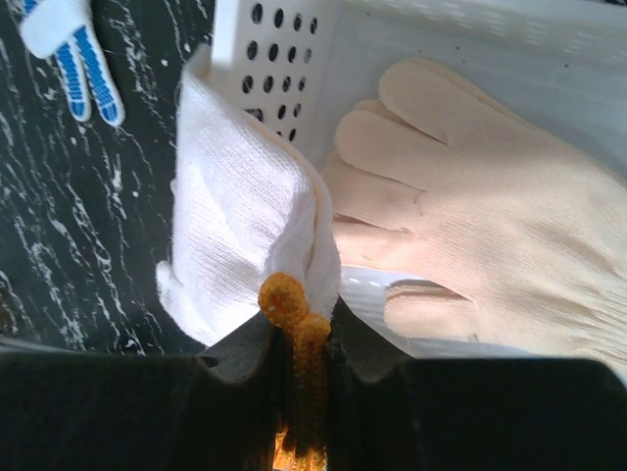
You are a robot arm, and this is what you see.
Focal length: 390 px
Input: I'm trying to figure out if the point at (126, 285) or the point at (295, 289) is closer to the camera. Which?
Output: the point at (295, 289)
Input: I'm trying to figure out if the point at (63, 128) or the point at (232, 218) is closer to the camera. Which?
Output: the point at (232, 218)
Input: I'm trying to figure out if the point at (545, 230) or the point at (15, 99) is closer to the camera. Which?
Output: the point at (545, 230)
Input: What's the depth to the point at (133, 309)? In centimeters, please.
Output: 42.7 cm
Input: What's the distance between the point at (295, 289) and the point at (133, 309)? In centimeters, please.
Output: 39.0 cm
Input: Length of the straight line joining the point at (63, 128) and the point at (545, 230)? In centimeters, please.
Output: 42.3 cm
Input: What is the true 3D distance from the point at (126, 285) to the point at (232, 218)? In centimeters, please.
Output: 30.8 cm
